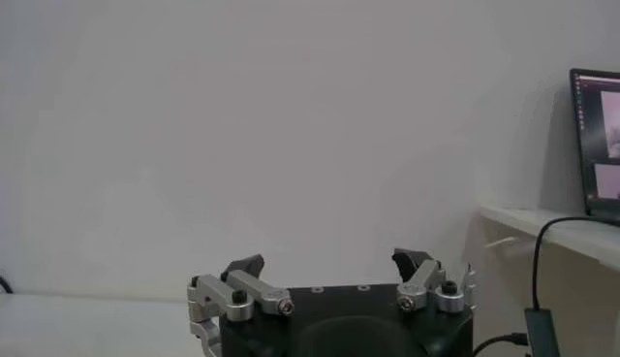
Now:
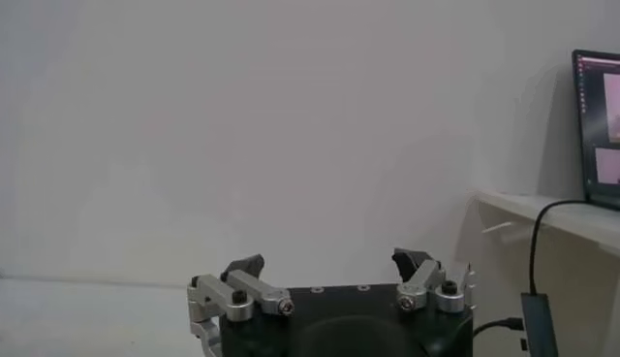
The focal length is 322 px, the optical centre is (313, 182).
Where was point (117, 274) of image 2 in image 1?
[124, 287]
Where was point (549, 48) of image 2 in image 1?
[547, 67]
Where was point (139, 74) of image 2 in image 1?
[150, 92]
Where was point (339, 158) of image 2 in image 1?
[343, 174]
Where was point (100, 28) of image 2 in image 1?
[113, 49]
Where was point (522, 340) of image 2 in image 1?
[527, 354]
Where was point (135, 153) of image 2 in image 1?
[144, 169]
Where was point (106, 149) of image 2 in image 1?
[116, 165]
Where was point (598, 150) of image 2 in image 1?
[597, 166]
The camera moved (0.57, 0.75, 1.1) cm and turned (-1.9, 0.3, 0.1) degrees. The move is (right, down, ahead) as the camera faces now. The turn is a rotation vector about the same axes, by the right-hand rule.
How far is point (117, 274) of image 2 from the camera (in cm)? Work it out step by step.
Match in image 1: (124, 287)
Lens distortion: small
With the camera's turn undone = (124, 287) rotated by (1.9, -0.3, -0.1) degrees = (124, 276)
Disparity in x = 124 - 117 = 7 px, too small to triangulate
Estimated depth ≈ 54.4 cm
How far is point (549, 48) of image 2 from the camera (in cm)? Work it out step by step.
Match in image 1: (547, 67)
Lens distortion: small
With the camera's turn undone = (547, 67) rotated by (1.9, -0.3, -0.1) degrees = (547, 55)
Disparity in y = 55 - 48 = 7 px, too small to triangulate
Estimated depth ≈ 54.6 cm
